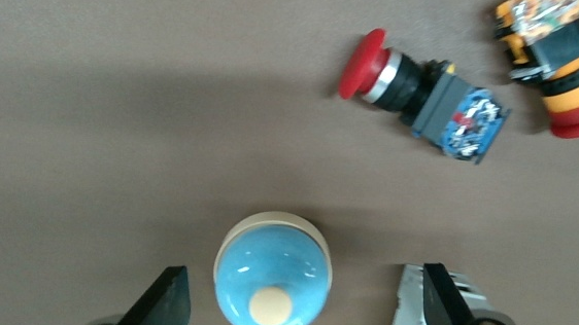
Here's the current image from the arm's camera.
(1) Is the blue bell located at [274, 286] less than 20 millimeters away from the gripper tips or not? Answer in JSON.
Solution: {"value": false}
